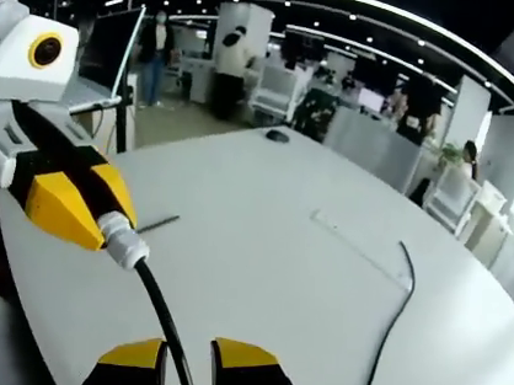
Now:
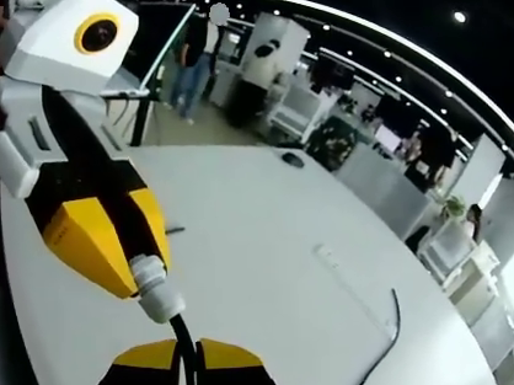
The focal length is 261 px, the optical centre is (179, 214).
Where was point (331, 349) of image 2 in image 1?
[345, 308]
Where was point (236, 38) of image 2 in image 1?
[204, 34]
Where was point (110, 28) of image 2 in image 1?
[54, 44]
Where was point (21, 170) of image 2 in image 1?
[1, 161]
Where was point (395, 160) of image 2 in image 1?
[383, 120]
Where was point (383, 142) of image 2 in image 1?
[367, 104]
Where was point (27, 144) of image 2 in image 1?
[4, 142]
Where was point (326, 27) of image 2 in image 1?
[287, 4]
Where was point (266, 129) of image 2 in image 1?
[250, 116]
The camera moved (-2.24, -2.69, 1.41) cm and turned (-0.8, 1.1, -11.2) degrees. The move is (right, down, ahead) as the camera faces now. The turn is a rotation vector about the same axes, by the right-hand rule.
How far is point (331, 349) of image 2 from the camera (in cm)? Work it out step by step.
Match in image 1: (345, 308)
Lens distortion: too large to triangulate
Estimated depth ≈ 33.8 cm
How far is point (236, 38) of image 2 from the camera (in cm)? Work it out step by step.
Match in image 1: (204, 34)
Lens distortion: too large to triangulate
Estimated depth ≈ 434.1 cm
